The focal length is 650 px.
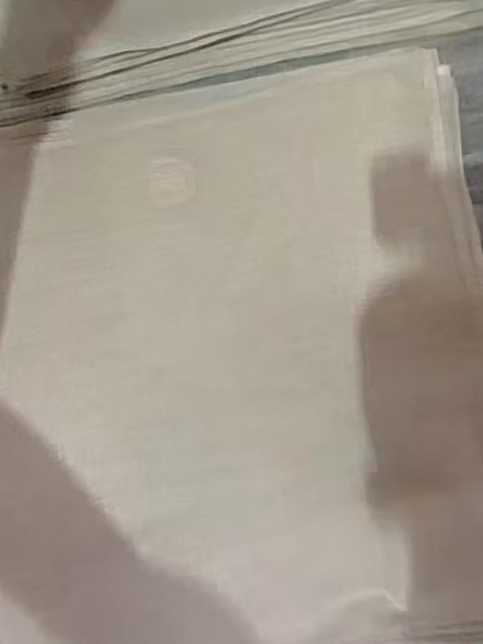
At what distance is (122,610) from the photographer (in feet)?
1.63

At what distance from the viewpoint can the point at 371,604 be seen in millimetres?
482

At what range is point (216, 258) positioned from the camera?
49.5cm

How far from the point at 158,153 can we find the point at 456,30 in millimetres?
256

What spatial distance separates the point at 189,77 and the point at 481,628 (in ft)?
1.44

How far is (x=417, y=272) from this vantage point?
1.589 ft

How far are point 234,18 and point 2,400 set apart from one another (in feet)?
1.12

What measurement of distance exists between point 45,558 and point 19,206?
0.848ft

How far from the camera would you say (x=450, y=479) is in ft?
1.60

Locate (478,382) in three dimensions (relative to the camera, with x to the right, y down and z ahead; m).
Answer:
(0.168, 0.040, 0.485)

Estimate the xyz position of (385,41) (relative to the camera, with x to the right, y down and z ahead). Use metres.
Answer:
(0.114, -0.224, 0.503)

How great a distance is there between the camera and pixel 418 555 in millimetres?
483

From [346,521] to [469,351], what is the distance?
0.492 feet

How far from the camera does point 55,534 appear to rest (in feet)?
1.63

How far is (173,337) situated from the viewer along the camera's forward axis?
0.50 metres

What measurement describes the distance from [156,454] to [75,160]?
22.9 cm

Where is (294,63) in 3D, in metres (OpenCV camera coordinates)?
(0.042, -0.207, 0.504)

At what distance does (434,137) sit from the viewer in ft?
1.52
